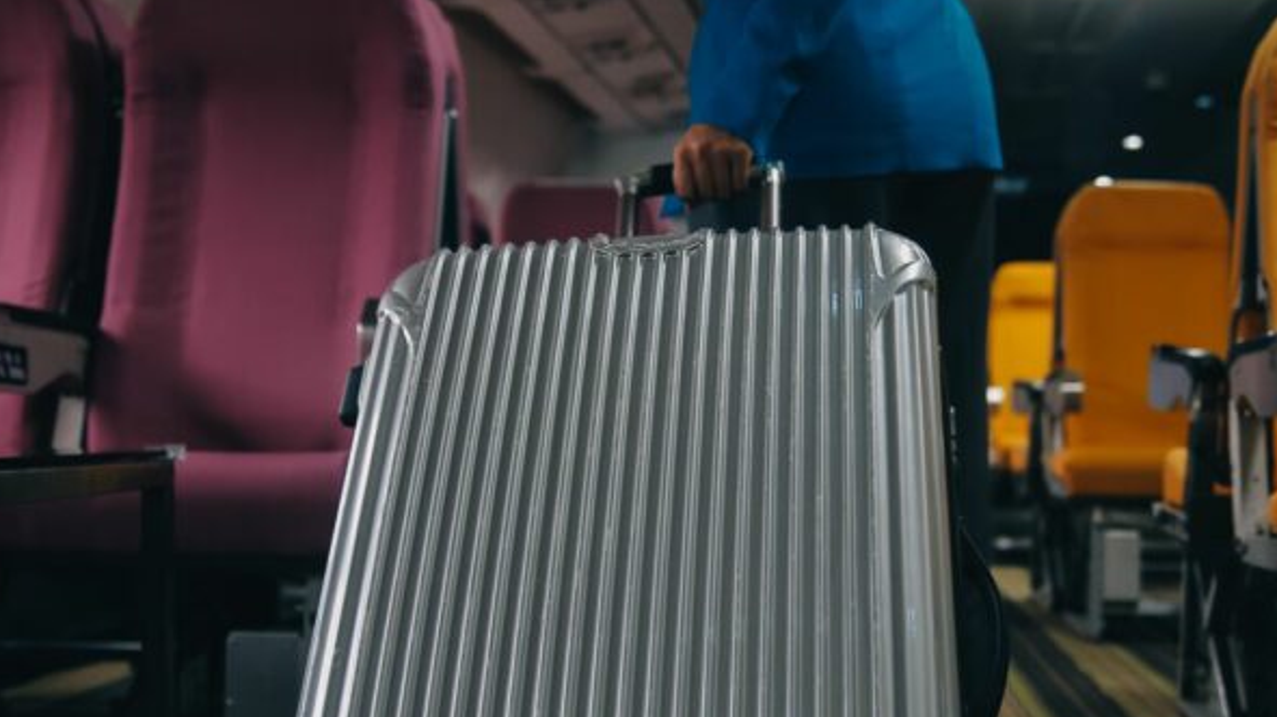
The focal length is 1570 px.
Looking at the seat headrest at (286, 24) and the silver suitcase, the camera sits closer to the silver suitcase.
